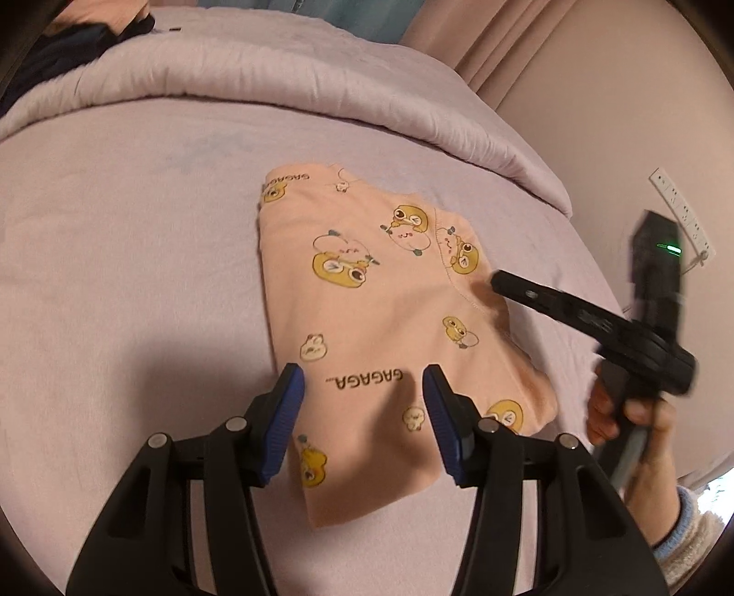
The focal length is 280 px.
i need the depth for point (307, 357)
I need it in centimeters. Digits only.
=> 13.2
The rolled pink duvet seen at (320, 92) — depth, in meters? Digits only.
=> 0.282
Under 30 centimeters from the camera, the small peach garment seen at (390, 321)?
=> yes
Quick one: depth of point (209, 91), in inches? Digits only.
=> 9.2
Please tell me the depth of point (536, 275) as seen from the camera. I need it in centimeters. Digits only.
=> 34.4
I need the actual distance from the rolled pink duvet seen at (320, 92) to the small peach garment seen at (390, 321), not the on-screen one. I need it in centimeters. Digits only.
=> 30.9
